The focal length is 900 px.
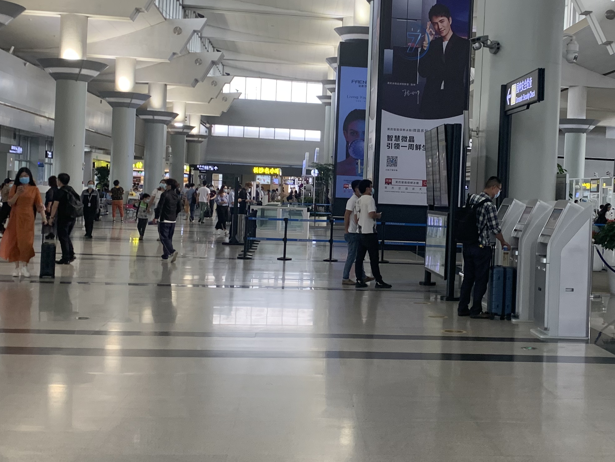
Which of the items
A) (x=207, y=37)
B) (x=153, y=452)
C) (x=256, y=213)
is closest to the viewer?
(x=153, y=452)

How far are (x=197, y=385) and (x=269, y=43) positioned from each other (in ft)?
168

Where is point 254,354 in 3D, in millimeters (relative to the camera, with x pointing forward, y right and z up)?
(7521, -422, -1009)

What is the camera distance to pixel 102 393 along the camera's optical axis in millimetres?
6038

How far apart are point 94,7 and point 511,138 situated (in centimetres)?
1711

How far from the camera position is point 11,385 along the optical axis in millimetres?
6252

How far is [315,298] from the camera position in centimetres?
1168

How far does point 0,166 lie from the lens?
3768cm

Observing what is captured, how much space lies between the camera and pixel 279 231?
24.0 m

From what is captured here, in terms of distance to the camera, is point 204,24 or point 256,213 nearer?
point 256,213

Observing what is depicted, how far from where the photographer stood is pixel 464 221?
10.1 m

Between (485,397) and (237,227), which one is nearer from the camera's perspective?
(485,397)

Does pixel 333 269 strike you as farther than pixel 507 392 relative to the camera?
Yes

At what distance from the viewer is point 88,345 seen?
786 centimetres

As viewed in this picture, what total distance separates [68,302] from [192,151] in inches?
2268

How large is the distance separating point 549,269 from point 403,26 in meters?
7.32

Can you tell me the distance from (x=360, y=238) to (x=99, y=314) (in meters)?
4.87

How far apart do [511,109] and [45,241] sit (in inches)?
263

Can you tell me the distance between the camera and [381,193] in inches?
598

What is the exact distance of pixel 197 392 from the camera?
20.0 ft

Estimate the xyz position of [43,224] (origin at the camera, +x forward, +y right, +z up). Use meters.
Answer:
(13.28, -3.68, 0.10)

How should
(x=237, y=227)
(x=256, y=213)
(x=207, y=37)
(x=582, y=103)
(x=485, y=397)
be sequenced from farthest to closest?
(x=207, y=37), (x=582, y=103), (x=237, y=227), (x=256, y=213), (x=485, y=397)

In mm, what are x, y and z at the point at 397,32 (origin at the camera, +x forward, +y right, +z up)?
(14936, 1515, 3328)
